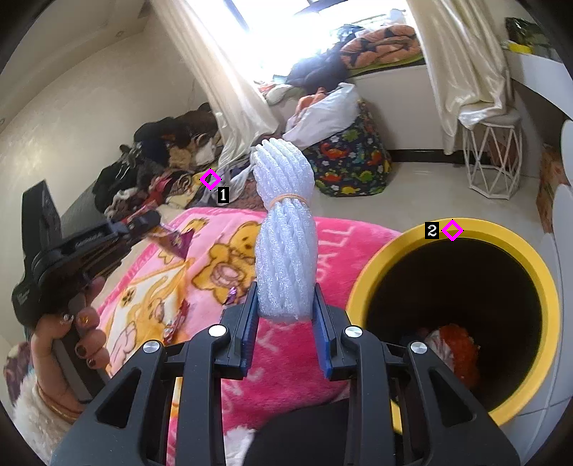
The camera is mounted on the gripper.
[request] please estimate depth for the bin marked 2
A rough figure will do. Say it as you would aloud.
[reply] twenty-three centimetres
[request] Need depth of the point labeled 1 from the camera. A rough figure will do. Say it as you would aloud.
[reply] one hundred sixty-eight centimetres
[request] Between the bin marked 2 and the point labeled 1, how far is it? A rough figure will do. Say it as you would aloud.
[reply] one hundred seventy-three centimetres
